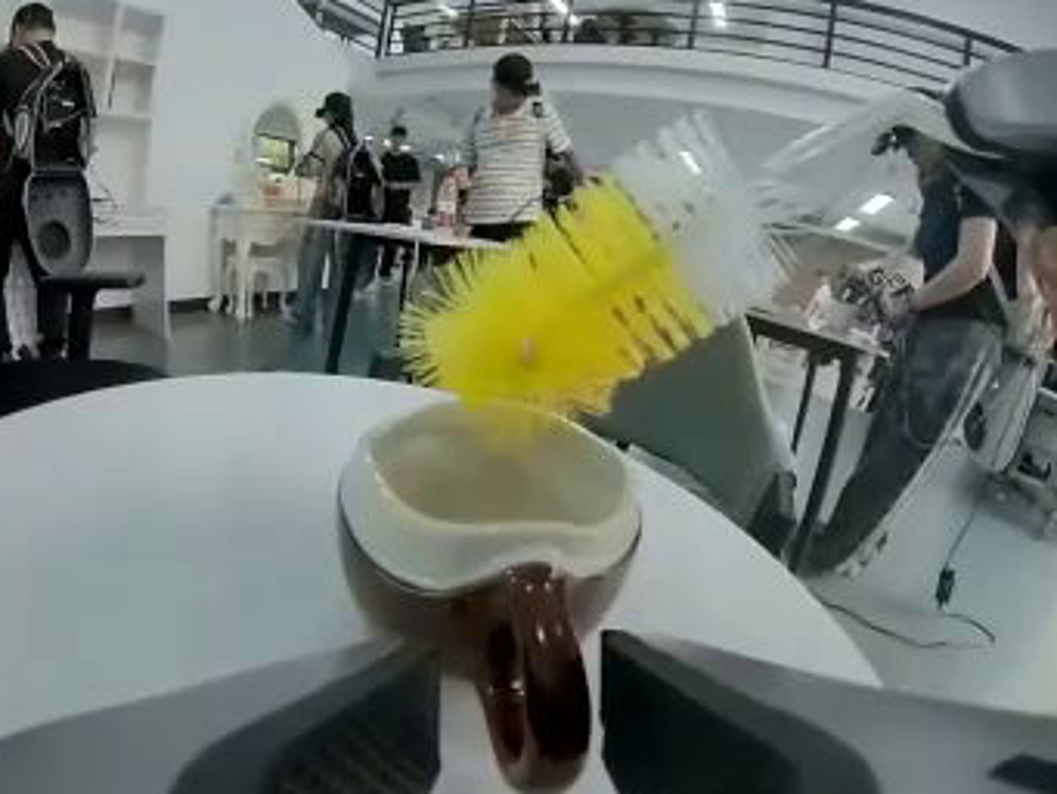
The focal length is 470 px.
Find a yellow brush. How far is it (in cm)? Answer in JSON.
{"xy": [658, 255], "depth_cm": 12.8}
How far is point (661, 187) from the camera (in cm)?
12.4
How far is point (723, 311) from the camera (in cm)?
13.3
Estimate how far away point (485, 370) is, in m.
0.151
